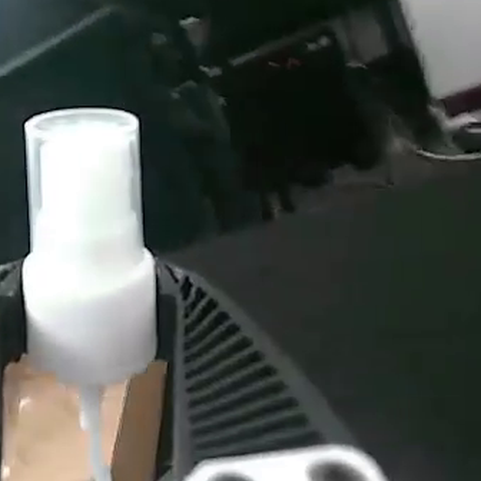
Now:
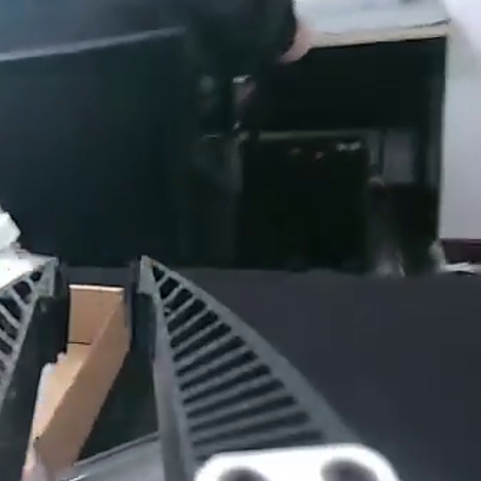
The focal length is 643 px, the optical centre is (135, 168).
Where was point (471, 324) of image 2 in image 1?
[474, 209]
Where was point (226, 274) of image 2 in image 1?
[233, 237]
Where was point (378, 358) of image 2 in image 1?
[397, 275]
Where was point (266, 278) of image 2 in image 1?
[271, 228]
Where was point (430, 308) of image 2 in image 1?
[431, 206]
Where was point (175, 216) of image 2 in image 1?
[171, 185]
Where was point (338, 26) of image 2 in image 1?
out of view
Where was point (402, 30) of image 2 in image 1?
out of view
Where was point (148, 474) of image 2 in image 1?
hidden
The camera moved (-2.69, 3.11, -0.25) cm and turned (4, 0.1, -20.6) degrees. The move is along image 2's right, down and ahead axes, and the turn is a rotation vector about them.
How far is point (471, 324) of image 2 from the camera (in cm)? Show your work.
In image 1: (474, 209)
Lens distortion: small
Corrected for the turn = (474, 209) rotated by (-4, -0.1, 20.6) degrees = (433, 372)
Shift in y = 372 - 324 = 48 px
Pixels from centre = 372 - 168 = 204 px
Depth = (focal length * move down - pixels from centre * move ahead) / shift = (643 * 3.11 - 204 * (-0.25)) / 48 = (1999.73 - (-51)) / 48 = 2050.73 / 48 = 42.7 cm
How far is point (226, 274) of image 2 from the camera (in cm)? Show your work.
In image 1: (233, 237)
Lens distortion: small
Corrected for the turn = (233, 237) rotated by (-4, -0.1, 20.6) degrees = (194, 312)
Shift in y = 312 - 274 = 38 px
Pixels from centre = 312 - 168 = 144 px
Depth = (focal length * move down - pixels from centre * move ahead) / shift = (643 * 3.11 - 144 * (-0.25)) / 38 = (1999.73 - (-36)) / 38 = 2035.73 / 38 = 53.6 cm
